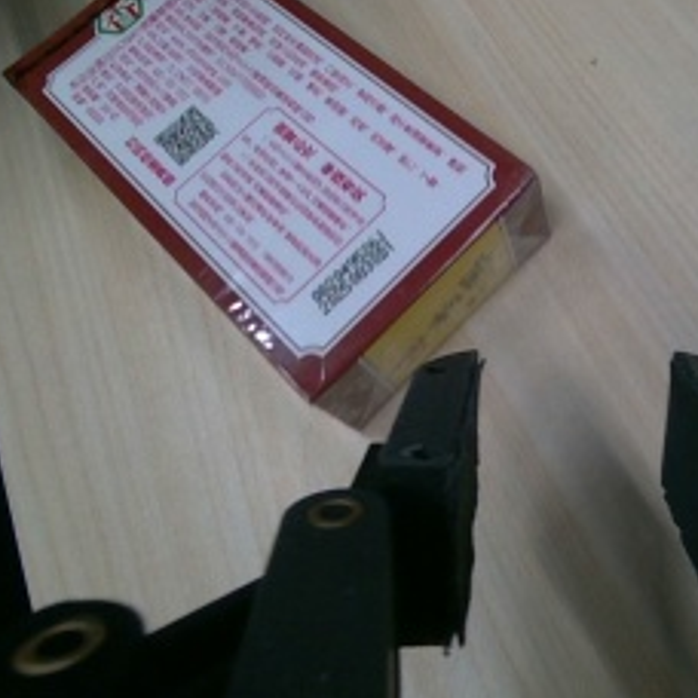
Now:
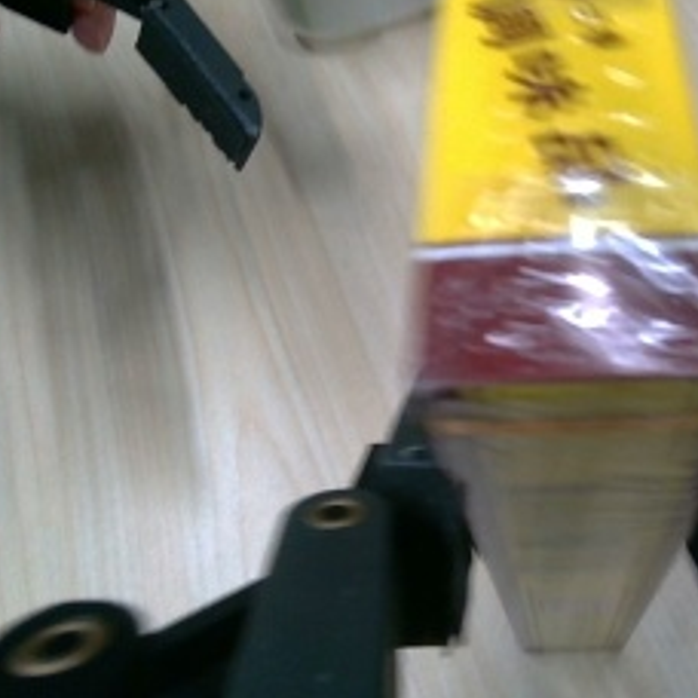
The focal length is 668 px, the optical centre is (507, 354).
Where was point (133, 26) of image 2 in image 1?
out of view
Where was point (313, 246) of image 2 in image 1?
out of view
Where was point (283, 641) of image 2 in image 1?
on the gripper
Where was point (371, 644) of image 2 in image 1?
on the gripper
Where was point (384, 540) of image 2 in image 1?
on the gripper
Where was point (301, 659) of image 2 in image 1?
on the gripper
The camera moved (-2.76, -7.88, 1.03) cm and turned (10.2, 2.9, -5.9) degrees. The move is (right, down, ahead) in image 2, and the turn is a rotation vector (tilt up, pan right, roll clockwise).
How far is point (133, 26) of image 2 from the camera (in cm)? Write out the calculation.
In image 1: out of view, so can't triangulate
Depth by eye ≈ 28.3 cm
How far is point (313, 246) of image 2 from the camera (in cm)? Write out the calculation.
In image 1: out of view, so can't triangulate
Depth by eye ≈ 21.1 cm
